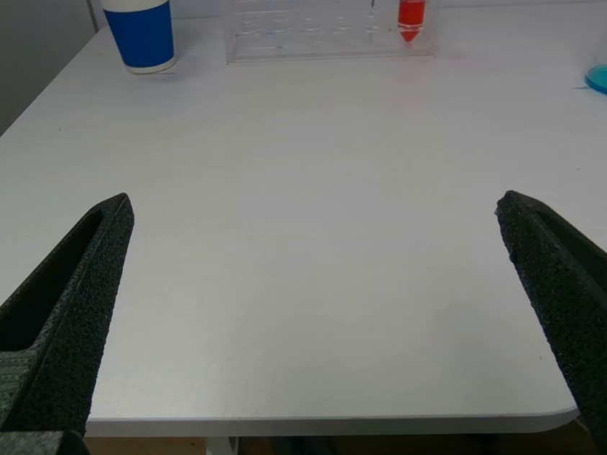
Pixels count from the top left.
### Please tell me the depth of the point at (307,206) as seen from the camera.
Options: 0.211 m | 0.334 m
0.334 m

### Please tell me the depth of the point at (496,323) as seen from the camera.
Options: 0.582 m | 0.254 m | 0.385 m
0.254 m

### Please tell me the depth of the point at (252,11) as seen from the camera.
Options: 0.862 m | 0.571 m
0.571 m

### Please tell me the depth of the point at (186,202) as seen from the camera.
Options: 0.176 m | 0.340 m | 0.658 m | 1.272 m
0.340 m

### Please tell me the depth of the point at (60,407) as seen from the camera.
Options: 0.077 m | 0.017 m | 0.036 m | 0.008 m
0.077 m

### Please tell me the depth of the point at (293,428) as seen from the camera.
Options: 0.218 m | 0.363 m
0.218 m

